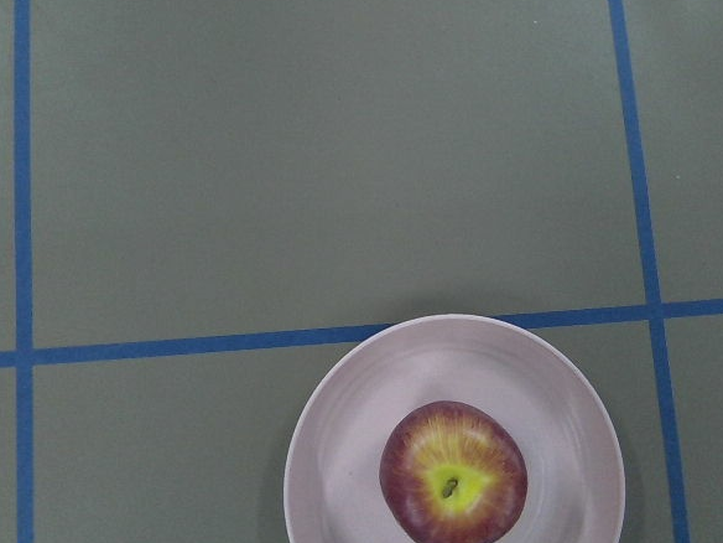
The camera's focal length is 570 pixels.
the point at (182, 77) distance to camera: 0.38 m.
the point at (128, 259) / the point at (261, 332) distance: 0.10 m.
distance from camera to the point at (17, 315): 0.36 m.
camera-to-point at (30, 98) distance: 0.38 m.
the point at (261, 332) distance from viewpoint: 0.37 m.
